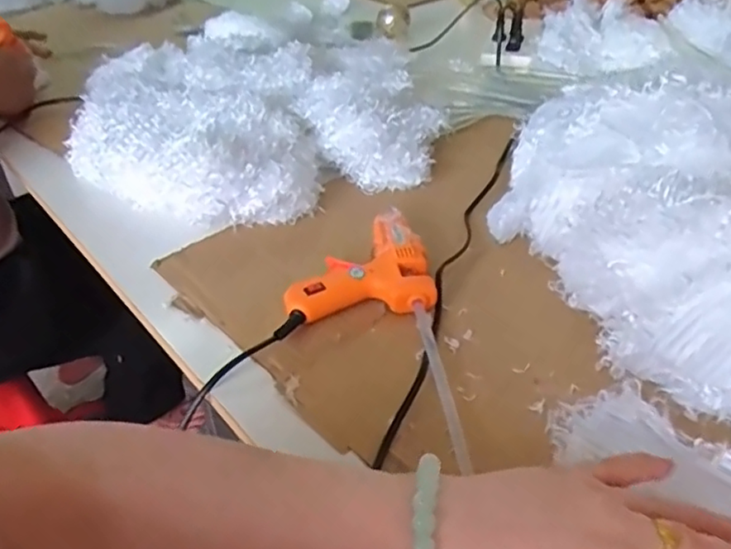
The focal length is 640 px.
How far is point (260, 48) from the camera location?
820 mm

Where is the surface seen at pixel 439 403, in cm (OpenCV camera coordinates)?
(4.7, 8.2, 41.0)

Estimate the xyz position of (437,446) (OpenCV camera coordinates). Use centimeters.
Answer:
(4.3, 10.3, 38.7)

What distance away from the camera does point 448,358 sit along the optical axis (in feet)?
1.479

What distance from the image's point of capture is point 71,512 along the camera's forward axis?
22.6 centimetres

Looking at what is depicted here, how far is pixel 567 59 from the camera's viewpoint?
904mm

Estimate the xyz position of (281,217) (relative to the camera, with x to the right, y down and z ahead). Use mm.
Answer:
(-79, -54, 603)

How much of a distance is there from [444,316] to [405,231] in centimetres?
9.3

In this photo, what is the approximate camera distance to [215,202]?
57.8 cm

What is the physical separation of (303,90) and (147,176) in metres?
0.191

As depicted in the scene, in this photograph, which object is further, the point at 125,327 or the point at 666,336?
the point at 125,327

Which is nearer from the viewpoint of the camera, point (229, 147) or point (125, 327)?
point (229, 147)

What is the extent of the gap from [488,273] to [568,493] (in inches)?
10.69

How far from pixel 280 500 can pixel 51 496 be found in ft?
0.276

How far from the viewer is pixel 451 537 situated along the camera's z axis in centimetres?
26.6

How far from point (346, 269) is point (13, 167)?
0.616 metres

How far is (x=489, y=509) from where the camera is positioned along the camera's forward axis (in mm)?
274

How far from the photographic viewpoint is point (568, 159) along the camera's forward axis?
1.654 feet

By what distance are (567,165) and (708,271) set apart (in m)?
0.148

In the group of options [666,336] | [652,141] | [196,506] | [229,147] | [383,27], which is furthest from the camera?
[383,27]

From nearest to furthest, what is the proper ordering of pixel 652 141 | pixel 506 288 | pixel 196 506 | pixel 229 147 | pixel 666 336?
1. pixel 196 506
2. pixel 666 336
3. pixel 652 141
4. pixel 506 288
5. pixel 229 147

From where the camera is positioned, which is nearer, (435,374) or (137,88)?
(435,374)

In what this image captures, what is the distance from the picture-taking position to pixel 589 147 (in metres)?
0.493
